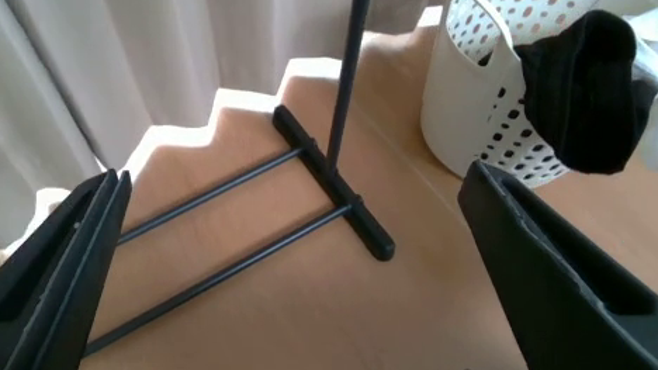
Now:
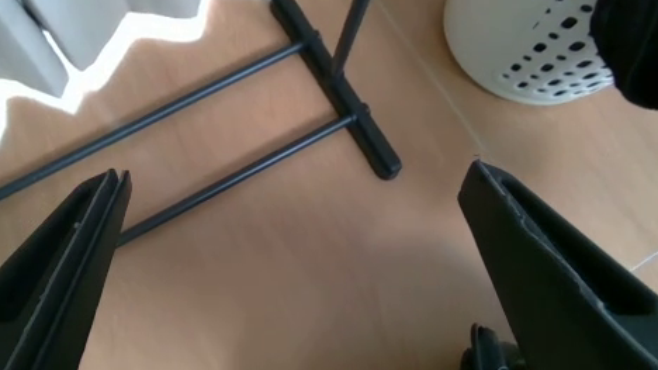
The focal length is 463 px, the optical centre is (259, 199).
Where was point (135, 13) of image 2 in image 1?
[157, 126]
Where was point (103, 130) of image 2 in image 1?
[131, 224]
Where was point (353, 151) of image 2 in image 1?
[351, 236]
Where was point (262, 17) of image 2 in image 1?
[265, 130]
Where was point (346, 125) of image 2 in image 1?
[343, 214]
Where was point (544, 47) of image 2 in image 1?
[501, 136]
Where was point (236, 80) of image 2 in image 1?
[245, 181]
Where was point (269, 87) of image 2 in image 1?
[273, 186]
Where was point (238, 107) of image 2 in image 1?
[246, 203]
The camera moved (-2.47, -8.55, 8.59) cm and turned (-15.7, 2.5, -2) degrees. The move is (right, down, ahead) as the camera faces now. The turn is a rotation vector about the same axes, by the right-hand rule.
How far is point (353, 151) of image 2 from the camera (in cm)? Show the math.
Same point in image 1: (351, 236)
Lens distortion: small
With the camera's turn undone = (351, 236) rotated by (15.7, -2.5, 2) degrees = (332, 111)
Parallax in y = 111 - 151 = -40 px
Pixels from centre = 111 - 199 = -88 px
Depth = (focal length · move down - pixels from centre · move ahead) / parallax = (463 · (-8.55) - (-88) · 8.59) / (-40) = (-3958.65 - (-755.92)) / (-40) = -3202.73 / (-40) = 80.1 cm
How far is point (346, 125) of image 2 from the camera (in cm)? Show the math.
Same point in image 1: (343, 214)
Lens distortion: small
With the camera's turn undone = (343, 214) rotated by (15.7, -2.5, 2) degrees = (326, 88)
Parallax in y = 88 - 125 = -37 px
Pixels from centre = 88 - 199 = -111 px
Depth = (focal length · move down - pixels from centre · move ahead) / parallax = (463 · (-8.55) - (-111) · 8.59) / (-37) = (-3958.65 - (-953.49)) / (-37) = -3005.16 / (-37) = 81.2 cm
